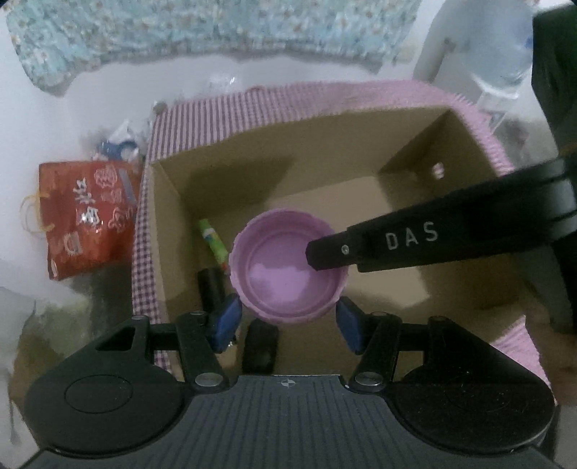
- the purple checked cloth at (325, 94) depth (from camera) (cm): 37.3
- camera range to the open cardboard box at (325, 144) (cm): 24.2
- which farther the red gift bag at (87, 217) vs the green tube at (213, 242): red gift bag
